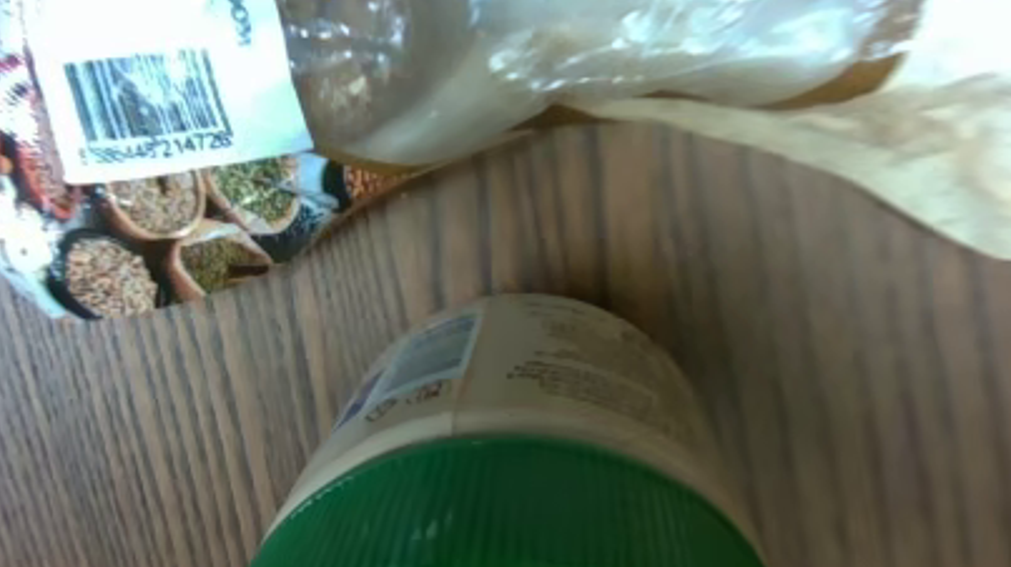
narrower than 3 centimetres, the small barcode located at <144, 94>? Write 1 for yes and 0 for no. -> 1
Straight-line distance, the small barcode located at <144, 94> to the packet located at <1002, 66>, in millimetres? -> Looks like 124 millimetres.
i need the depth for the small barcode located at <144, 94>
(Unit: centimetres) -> I'd estimate 11.8 centimetres.
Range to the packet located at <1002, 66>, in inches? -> Looks like 4.6 inches.
